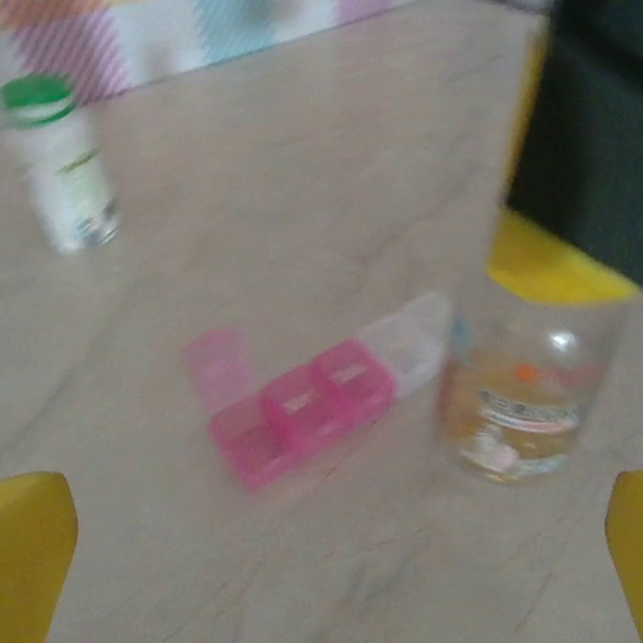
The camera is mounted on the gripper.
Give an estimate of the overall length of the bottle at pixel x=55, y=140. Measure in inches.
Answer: 4.3 in
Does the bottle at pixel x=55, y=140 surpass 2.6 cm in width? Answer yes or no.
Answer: Yes
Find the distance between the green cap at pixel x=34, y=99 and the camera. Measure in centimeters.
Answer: 33.8 cm
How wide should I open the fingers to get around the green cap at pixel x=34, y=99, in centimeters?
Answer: 3.9 cm
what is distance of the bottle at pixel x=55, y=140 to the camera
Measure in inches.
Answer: 13.7 in
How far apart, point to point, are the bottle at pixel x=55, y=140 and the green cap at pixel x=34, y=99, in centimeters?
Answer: 2.5 cm
